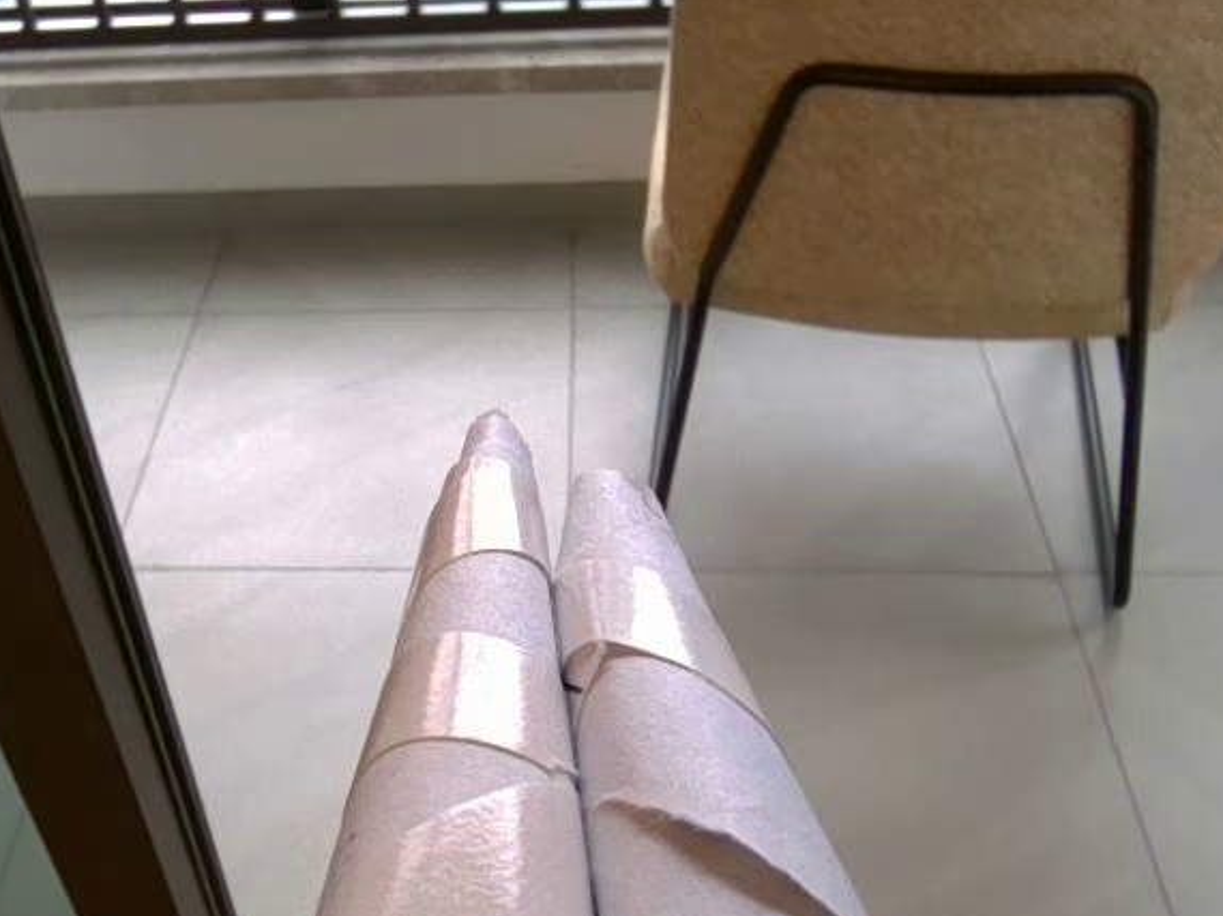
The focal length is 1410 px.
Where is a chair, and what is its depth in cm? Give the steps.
Pixel: (964, 108)
Endpoints: (662, 76), (1222, 255)
Size in the image = sqrt((1222 - 662)**2 + (255 - 76)**2) = 588 px
Real size ~ 56.3 cm
Distance from the camera = focal length * real size / size in the image = 1410 * 56.3 / 588 = 135.0 cm
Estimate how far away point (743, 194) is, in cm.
138.6
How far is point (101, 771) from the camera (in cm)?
91.2
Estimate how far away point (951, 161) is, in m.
1.292
